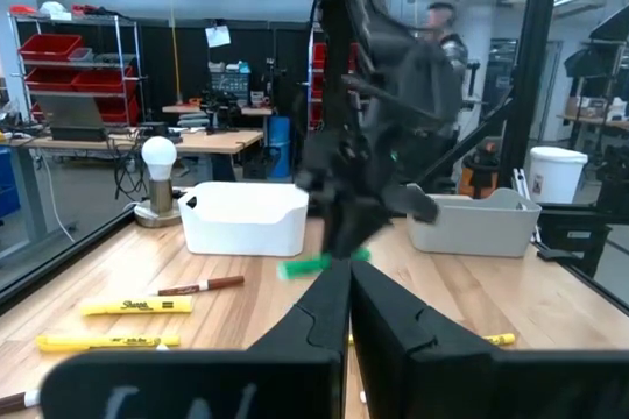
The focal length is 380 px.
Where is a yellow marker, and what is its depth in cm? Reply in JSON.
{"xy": [154, 304], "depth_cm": 43.3}
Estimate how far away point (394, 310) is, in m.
0.07
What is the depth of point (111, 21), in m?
3.67
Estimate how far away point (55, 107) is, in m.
2.00
